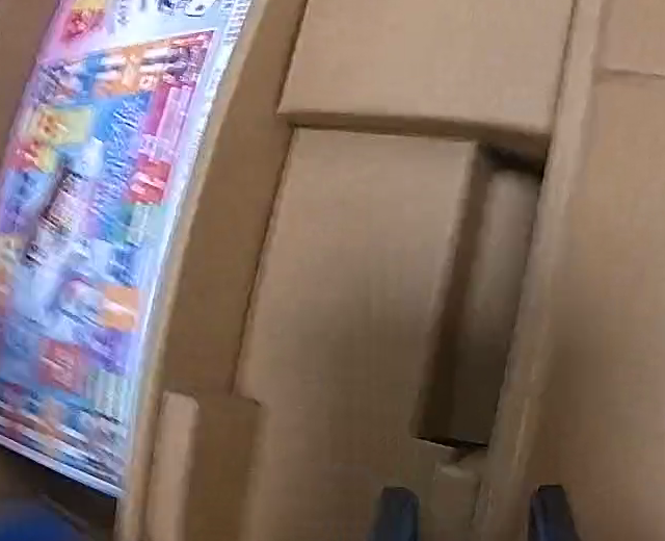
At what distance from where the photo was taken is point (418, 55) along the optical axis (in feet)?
0.46

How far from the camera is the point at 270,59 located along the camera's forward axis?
148mm

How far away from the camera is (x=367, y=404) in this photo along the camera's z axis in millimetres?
138

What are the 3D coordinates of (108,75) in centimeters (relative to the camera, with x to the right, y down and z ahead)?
(-7.7, -6.5, 20.0)

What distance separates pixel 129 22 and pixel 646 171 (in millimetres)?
170

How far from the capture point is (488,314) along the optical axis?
0.14 m

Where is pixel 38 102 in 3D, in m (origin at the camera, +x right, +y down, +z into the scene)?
(-0.110, -0.062, 0.213)

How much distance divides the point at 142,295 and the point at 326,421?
68 mm

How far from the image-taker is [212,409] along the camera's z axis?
140mm

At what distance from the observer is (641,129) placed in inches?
5.53

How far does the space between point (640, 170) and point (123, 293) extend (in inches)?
5.60

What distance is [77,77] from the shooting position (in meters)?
0.21

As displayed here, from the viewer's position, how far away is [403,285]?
138 mm

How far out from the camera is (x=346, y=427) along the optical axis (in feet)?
0.46

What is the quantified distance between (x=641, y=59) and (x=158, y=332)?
0.437 ft

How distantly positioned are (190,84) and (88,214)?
0.05 metres

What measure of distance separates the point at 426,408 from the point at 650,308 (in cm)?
5.6

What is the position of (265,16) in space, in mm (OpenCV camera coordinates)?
(-18, -61, 146)
